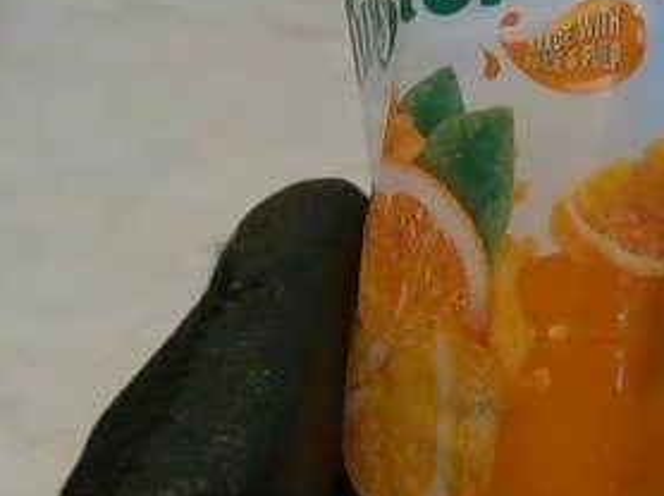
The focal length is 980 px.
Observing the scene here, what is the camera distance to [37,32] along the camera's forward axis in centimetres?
85.4

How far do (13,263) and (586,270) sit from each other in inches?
21.37

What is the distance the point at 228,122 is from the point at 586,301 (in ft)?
1.944

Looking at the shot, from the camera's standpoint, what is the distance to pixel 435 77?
2.99 inches

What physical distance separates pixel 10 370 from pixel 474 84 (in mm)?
459

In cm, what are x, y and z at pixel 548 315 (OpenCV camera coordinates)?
(1.5, 0.5, 6.7)

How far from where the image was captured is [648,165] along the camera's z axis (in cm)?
6.7

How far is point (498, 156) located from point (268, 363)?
2.2 centimetres

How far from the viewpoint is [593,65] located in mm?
69

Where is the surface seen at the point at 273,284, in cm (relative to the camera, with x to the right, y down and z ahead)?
(-0.4, 0.3, 7.9)

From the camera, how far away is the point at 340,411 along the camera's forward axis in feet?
0.256

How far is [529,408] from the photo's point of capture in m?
0.067

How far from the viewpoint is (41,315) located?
529 millimetres

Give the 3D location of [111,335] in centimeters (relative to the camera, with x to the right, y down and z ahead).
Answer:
(-10.4, 4.1, 50.2)

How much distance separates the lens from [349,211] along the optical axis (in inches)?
3.49

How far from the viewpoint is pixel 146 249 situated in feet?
1.818

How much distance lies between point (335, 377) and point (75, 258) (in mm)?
504
